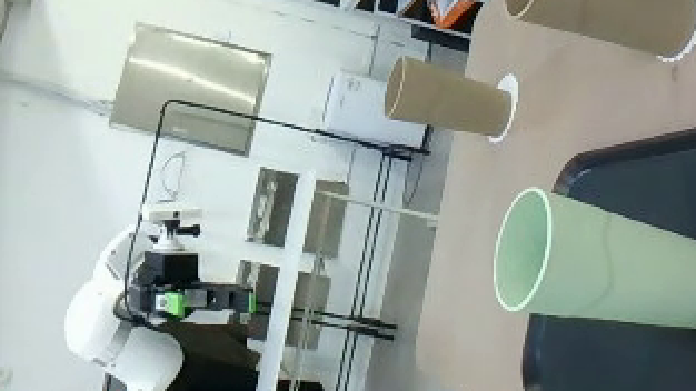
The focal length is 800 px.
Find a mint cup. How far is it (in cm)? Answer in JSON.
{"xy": [572, 261], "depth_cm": 51.0}
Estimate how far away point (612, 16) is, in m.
0.642
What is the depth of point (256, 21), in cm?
448.1
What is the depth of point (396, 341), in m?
4.128
